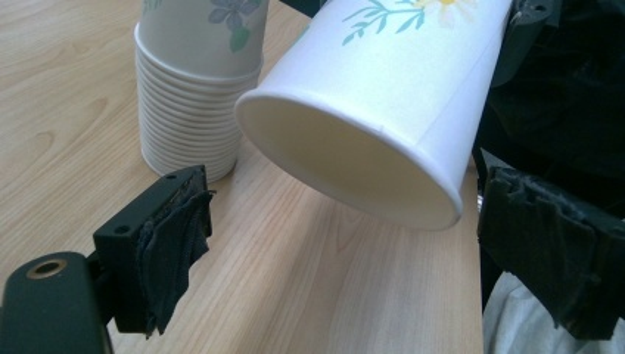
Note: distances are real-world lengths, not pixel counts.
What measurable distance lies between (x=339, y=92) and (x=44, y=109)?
262mm

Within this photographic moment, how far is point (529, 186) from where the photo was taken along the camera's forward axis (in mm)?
77

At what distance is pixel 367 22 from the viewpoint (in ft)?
0.250

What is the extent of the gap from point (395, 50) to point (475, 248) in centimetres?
28.0

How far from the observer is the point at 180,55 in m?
0.161

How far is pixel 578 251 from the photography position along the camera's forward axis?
65mm

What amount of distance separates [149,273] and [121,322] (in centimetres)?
1.3

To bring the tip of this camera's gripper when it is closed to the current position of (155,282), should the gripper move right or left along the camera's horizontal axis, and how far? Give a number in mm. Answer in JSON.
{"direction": "left", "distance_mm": 44}

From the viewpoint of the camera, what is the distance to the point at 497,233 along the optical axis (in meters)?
0.085

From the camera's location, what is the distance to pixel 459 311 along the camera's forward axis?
0.247m

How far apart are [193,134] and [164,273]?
14.3 cm

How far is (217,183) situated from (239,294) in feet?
0.283

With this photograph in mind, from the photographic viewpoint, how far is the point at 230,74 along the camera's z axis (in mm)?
173

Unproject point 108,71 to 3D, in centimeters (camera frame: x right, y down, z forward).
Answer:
(-17.7, -9.2, 27.7)

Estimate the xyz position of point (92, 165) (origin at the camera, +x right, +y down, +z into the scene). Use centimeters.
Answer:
(-15.1, -0.7, 21.8)

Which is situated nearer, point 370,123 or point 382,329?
point 370,123

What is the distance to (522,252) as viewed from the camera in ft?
0.256

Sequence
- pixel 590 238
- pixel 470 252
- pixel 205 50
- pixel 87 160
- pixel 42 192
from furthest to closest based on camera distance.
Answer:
pixel 470 252 > pixel 87 160 > pixel 42 192 > pixel 205 50 > pixel 590 238

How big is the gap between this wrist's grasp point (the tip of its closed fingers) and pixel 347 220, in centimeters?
15.7

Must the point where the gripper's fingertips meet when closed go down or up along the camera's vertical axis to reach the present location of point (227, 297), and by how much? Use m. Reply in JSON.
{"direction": "down", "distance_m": 0.067}

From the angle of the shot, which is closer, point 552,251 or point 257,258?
point 552,251

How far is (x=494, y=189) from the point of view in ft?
0.276

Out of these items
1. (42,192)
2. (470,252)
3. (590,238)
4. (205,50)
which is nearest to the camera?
(590,238)

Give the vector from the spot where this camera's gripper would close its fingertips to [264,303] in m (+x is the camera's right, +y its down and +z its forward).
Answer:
(-0.040, 0.073, 0.088)

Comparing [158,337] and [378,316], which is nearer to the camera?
[158,337]

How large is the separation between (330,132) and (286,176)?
0.204 meters

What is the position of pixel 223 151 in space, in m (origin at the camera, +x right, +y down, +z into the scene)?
(-0.061, -0.017, 0.222)
